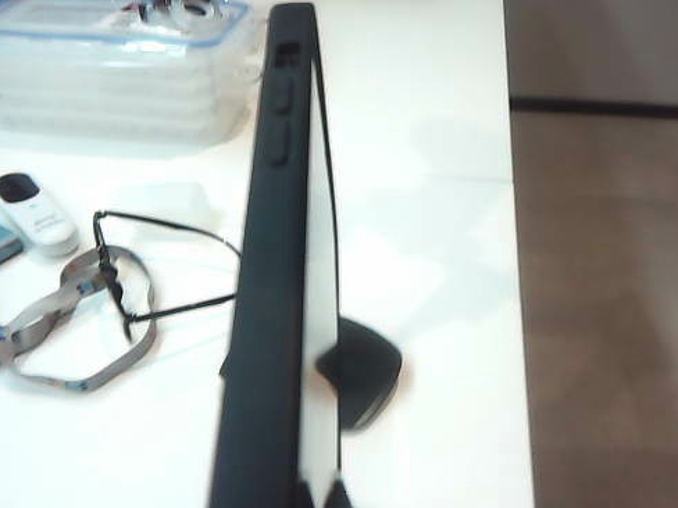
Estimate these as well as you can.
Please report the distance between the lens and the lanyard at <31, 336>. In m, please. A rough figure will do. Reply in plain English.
Approximately 0.47 m.
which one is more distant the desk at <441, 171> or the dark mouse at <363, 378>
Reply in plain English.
The desk, it's more distant.
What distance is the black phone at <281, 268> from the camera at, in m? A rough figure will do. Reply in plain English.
It's 0.09 m away.
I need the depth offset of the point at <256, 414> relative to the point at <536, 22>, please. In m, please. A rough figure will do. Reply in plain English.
Approximately -1.95 m.
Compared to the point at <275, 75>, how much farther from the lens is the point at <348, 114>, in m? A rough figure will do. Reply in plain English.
Looks like 0.63 m.
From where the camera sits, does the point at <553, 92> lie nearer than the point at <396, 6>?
No
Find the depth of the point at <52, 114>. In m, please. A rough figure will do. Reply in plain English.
About 0.71 m from the camera.
